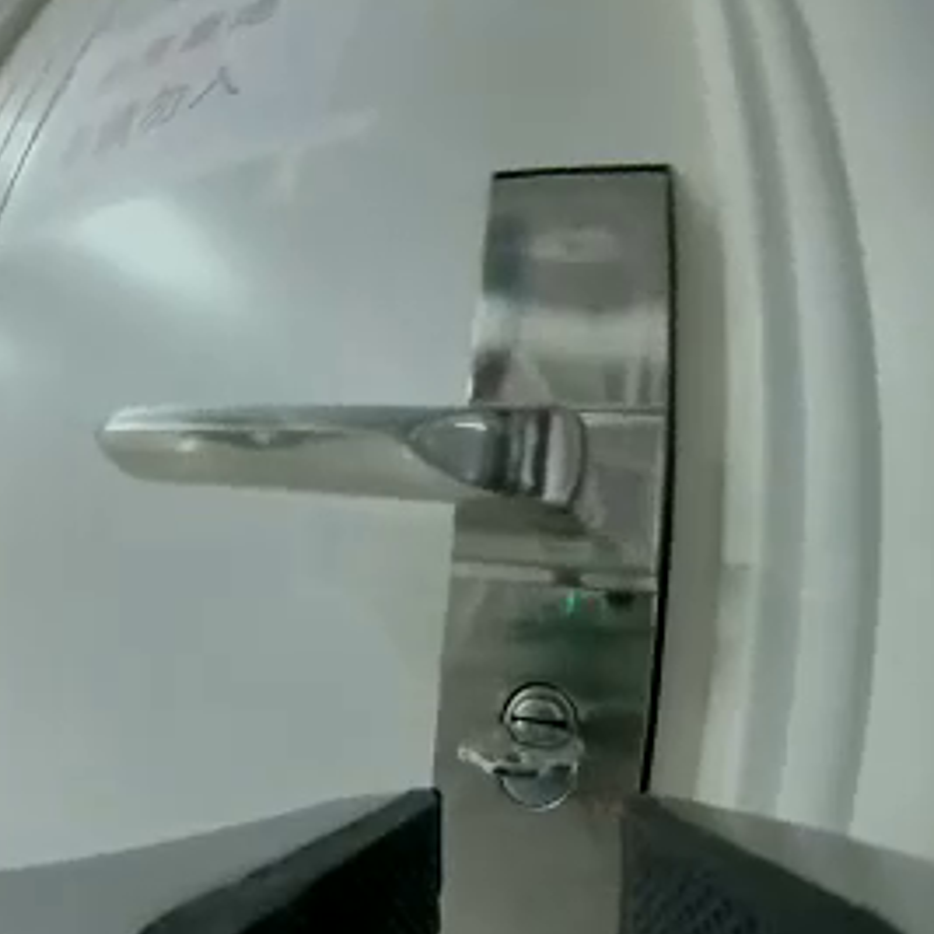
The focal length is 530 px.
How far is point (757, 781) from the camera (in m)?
0.12
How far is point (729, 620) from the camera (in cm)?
15.0
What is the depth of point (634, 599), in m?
0.15
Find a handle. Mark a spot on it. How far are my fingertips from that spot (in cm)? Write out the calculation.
Where the fingertips would meet: pixel (484, 787), depth ≈ 10.7 cm
Handle: pixel (365, 453), depth ≈ 11.0 cm
Ahead = object depth − fingertip depth = 11.0 − 10.7 = 0.3 cm
Right of the fingertips ≈ -2.5 cm
Down from the fingertips ≈ -7.2 cm
Straight-line distance = √(ahead² + right² + down²) = √(0.3² + (-2.5)² + (-7.2)²) = 7.6 cm
